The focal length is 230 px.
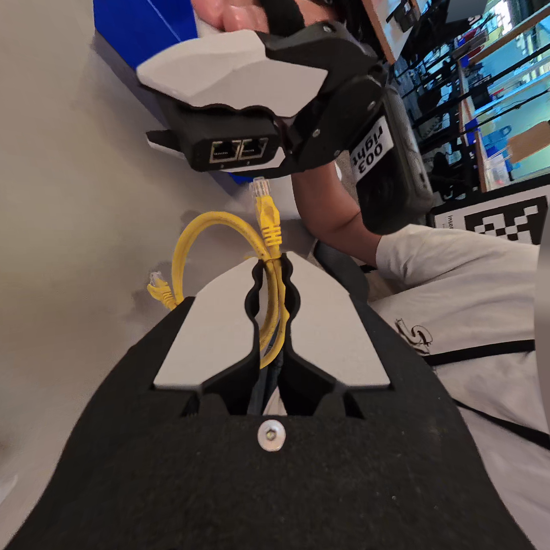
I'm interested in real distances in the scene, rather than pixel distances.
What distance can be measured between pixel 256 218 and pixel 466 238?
350 millimetres

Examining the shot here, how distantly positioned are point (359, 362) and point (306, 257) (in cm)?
43.3

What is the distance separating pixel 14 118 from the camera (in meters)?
0.238

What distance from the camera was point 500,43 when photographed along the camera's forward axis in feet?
12.230

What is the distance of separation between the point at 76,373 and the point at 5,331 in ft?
0.226

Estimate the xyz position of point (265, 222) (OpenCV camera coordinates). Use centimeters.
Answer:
(-0.5, -3.1, 13.5)

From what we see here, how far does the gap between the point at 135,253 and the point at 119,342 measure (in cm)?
10.7

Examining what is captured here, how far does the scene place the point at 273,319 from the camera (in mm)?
143

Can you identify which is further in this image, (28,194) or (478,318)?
(478,318)

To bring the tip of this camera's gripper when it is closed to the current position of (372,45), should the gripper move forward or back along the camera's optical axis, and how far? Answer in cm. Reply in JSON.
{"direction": "forward", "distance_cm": 123.7}

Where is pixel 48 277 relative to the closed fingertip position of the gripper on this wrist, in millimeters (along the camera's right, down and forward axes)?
(-228, 12, 90)

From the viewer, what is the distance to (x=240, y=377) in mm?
69

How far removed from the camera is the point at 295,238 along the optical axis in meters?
0.492

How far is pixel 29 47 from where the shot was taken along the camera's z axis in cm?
25.7

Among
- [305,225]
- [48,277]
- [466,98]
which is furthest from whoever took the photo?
[466,98]

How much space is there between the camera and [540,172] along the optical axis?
319.8cm

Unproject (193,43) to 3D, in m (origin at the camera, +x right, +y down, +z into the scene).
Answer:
(-0.035, -0.099, 0.098)

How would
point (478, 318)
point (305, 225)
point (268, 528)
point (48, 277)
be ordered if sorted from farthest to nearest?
point (305, 225)
point (478, 318)
point (48, 277)
point (268, 528)

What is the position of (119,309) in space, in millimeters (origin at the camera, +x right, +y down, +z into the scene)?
(-180, 40, 267)

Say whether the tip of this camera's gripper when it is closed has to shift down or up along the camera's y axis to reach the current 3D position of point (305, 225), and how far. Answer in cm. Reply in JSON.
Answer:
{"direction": "up", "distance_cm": 9.2}

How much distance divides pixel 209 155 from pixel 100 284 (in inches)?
8.96

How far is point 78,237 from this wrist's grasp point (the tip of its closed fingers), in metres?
0.245

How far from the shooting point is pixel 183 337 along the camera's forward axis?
0.250 ft

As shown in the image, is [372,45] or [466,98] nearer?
[372,45]

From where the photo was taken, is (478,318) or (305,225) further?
(305,225)

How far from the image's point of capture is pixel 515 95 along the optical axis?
3.538 m

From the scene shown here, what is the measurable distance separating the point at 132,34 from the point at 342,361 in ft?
1.431
